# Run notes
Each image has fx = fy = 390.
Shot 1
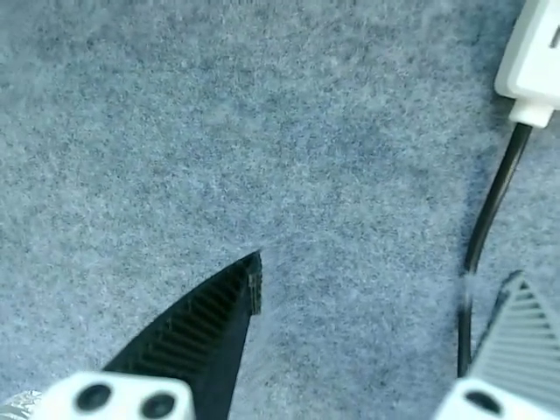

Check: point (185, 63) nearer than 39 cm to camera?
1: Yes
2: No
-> 1: Yes
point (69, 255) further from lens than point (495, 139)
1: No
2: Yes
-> 2: Yes
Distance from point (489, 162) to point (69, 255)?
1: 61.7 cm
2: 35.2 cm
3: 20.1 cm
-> 3: 20.1 cm
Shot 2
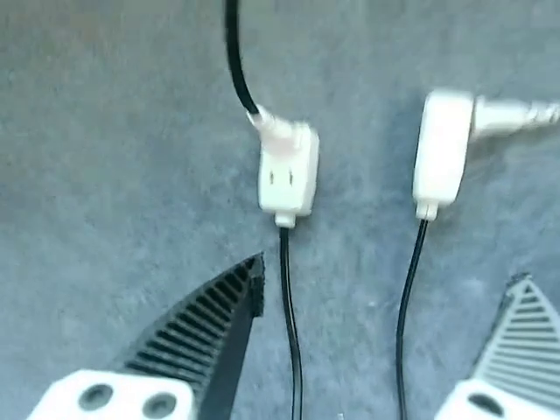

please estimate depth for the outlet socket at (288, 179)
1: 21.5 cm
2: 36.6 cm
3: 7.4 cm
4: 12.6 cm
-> 1: 21.5 cm
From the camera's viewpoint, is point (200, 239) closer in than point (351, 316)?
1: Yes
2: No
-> 2: No
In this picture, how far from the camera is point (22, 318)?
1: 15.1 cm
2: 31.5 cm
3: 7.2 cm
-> 2: 31.5 cm
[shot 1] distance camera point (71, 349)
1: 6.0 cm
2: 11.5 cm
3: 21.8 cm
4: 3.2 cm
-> 3: 21.8 cm
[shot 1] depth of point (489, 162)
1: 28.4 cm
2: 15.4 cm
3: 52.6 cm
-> 2: 15.4 cm
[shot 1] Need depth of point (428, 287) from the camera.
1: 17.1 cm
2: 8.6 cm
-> 1: 17.1 cm
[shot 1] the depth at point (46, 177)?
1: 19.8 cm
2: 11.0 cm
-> 1: 19.8 cm
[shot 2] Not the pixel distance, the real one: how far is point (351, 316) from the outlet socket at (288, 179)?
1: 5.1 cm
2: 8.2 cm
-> 2: 8.2 cm
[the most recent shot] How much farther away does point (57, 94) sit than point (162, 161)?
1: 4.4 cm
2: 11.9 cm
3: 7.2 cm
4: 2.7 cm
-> 1: 4.4 cm
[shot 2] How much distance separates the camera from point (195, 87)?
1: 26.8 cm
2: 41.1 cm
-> 1: 26.8 cm
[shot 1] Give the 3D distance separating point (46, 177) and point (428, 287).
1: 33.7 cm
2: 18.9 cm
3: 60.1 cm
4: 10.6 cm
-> 2: 18.9 cm
